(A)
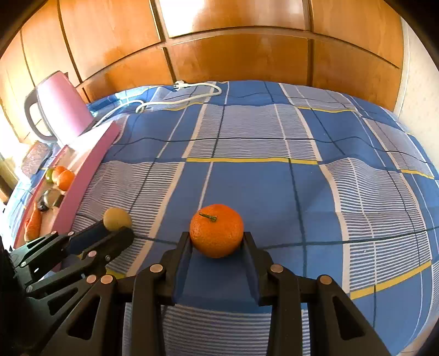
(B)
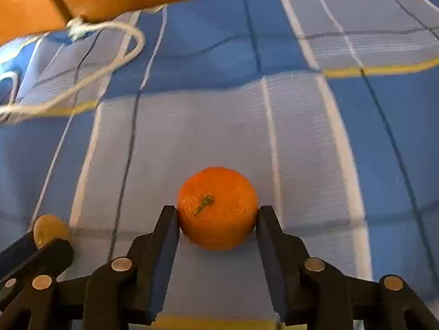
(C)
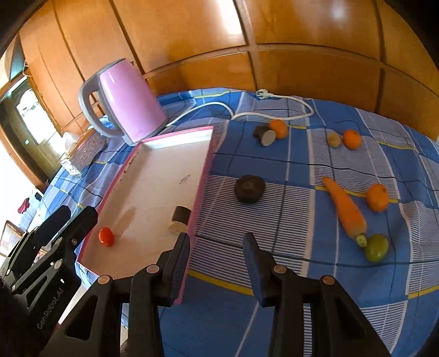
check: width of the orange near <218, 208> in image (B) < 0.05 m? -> yep
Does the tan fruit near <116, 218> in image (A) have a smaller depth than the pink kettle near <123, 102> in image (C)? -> yep
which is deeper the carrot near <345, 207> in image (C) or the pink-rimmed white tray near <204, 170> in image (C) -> the pink-rimmed white tray
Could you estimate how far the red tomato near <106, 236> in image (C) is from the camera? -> roughly 0.215 m
